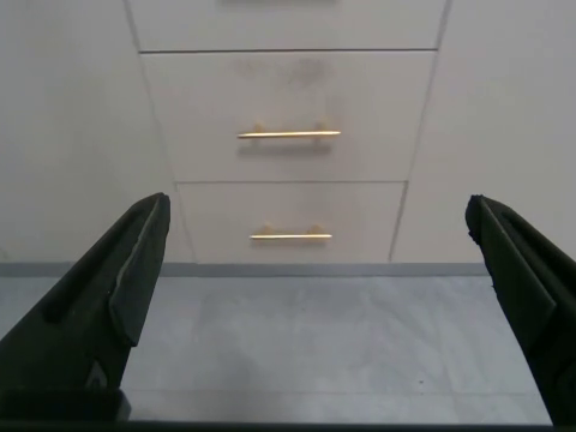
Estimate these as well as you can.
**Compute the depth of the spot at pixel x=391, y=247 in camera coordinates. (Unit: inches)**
Looks like 33 inches.

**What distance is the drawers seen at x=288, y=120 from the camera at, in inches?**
24 inches from the camera.

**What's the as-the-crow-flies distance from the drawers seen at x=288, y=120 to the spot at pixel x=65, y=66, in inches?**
Best guess: 13 inches.

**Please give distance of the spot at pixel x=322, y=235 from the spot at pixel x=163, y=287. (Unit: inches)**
It comes to 14 inches.

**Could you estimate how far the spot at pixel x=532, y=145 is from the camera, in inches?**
I'd say 25 inches.

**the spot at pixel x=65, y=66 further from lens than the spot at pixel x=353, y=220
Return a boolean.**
False

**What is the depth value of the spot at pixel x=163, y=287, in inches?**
Its depth is about 34 inches.

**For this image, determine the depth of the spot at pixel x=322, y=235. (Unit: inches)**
Close to 31 inches.

